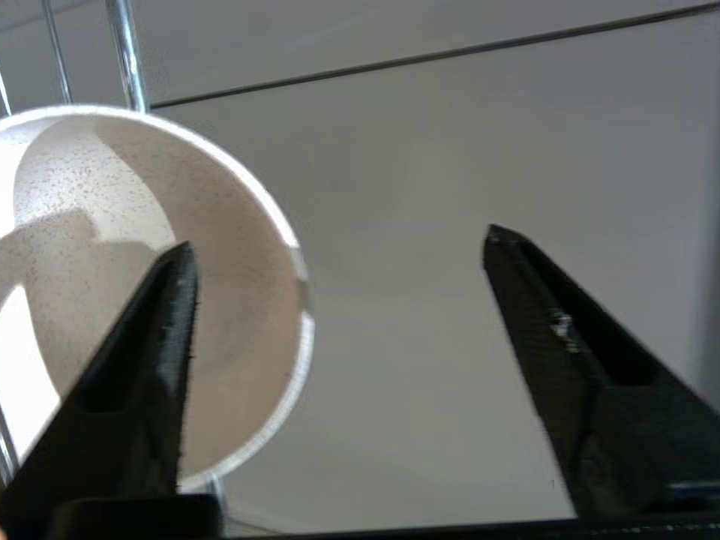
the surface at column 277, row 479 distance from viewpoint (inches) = 13.6
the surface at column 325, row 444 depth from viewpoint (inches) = 12.6
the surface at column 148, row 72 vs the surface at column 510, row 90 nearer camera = surface at column 510, row 90
